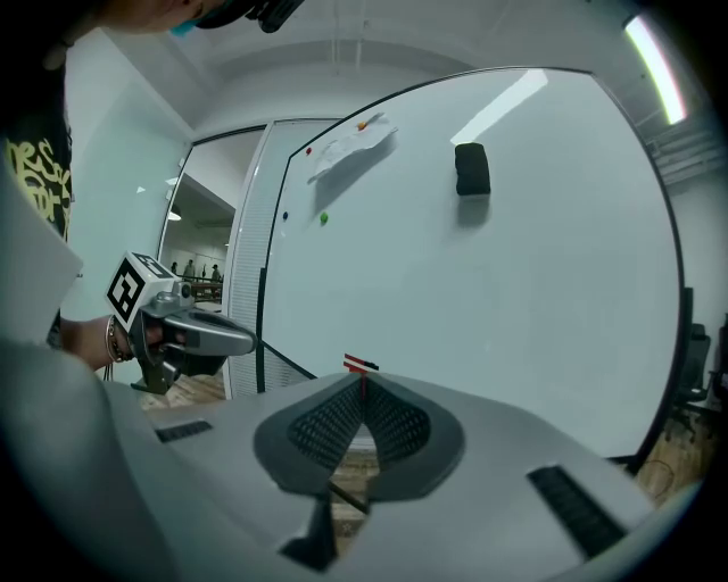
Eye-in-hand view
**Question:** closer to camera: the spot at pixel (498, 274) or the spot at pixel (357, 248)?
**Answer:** the spot at pixel (498, 274)

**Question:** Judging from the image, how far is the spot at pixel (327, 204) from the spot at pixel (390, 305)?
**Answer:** 0.364m

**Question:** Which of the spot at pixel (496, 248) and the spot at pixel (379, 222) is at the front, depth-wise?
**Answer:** the spot at pixel (496, 248)

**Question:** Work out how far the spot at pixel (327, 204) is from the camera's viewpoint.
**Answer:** 0.481m

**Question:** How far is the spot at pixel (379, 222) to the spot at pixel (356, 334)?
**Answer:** 0.256m

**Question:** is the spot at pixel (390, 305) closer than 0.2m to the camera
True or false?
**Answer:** false

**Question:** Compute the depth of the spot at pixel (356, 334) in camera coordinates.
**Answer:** 0.373m

